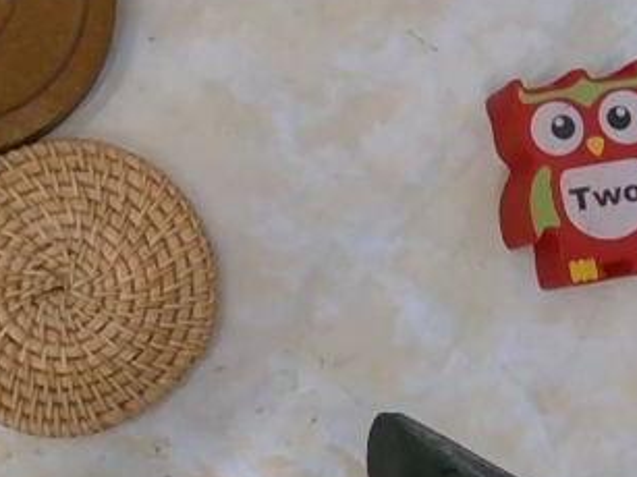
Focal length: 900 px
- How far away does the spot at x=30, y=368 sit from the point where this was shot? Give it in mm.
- 279 millimeters.
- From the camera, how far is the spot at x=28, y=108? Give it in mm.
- 288 millimeters.
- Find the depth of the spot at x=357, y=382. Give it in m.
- 0.309 meters.
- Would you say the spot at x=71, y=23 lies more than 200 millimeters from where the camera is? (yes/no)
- Yes.
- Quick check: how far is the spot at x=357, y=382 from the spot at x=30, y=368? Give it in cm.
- 11.0 centimeters.
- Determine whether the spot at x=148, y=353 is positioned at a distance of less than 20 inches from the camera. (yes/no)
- Yes.
